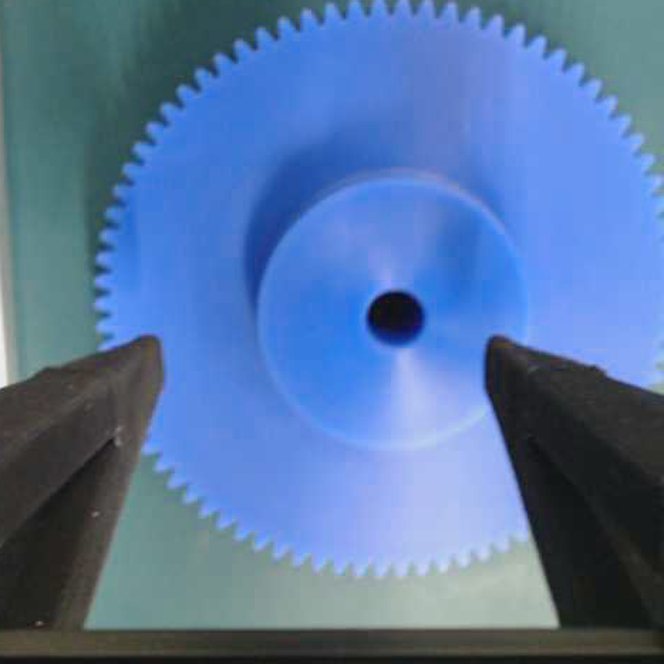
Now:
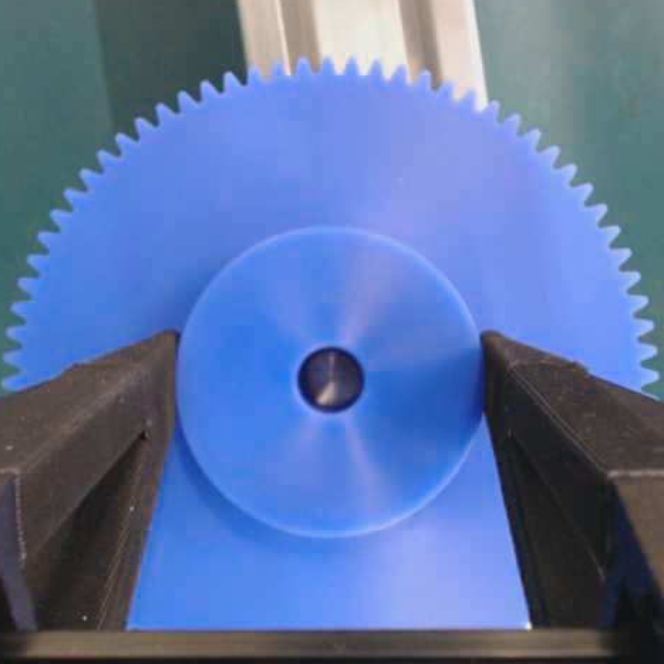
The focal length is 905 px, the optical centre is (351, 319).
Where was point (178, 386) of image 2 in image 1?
moved
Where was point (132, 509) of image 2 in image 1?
moved
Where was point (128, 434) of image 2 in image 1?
on the gripper
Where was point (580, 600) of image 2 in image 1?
on the gripper
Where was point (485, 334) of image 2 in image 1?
moved
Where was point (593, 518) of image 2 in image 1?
on the gripper
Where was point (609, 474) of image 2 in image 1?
on the gripper
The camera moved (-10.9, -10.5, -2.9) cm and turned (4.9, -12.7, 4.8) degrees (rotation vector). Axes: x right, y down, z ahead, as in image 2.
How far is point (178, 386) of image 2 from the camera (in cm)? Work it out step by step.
In image 1: it moved, so can't triangulate
Depth ≈ 15.4 cm
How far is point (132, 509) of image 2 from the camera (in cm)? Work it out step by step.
In image 1: it moved, so can't triangulate
Depth ≈ 14.1 cm
